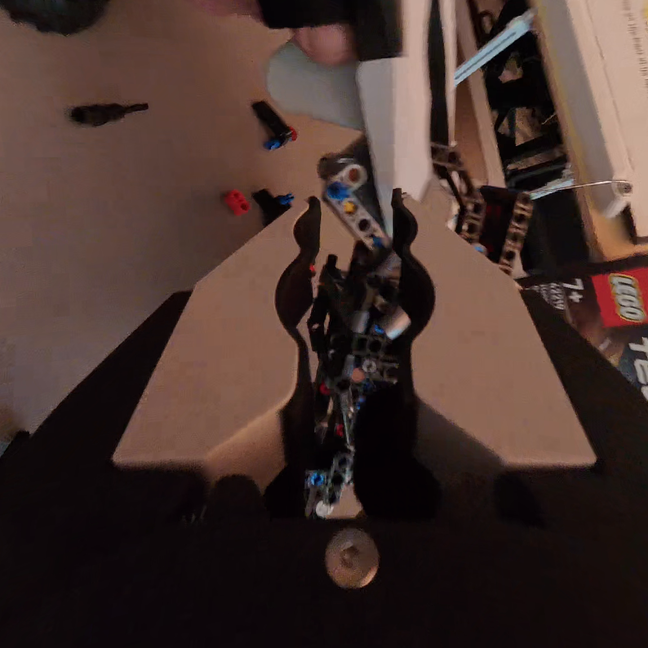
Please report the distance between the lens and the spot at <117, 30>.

Roughly 0.220 m from the viewpoint.

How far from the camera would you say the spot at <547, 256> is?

Approximately 1.412 m.

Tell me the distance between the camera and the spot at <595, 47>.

It's 0.289 m away.

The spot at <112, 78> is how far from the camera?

Close to 0.217 m.

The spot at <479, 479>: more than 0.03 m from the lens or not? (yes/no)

yes

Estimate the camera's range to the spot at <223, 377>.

About 0.079 m.

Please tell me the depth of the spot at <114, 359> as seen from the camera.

About 0.083 m from the camera.

